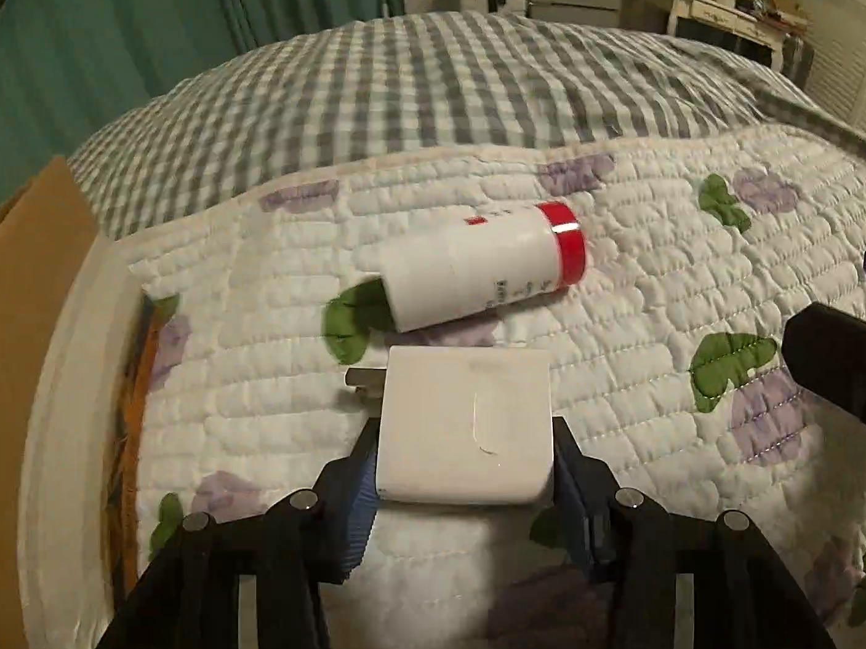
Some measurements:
Does the white plug-in charger at x=469, y=427 stretch wider than 10 cm? Yes or no?
No

What's the spatial distance between the red cap at x=570, y=245 and the white plug-in charger at x=469, y=427? Measure in cm.
7.6 cm

I'd like the distance from the camera to the white plug-in charger at x=469, y=427. Measure in cm.
10.5 cm

Camera distance of the red cap at x=570, y=245? Measure in cm.
13.5 cm

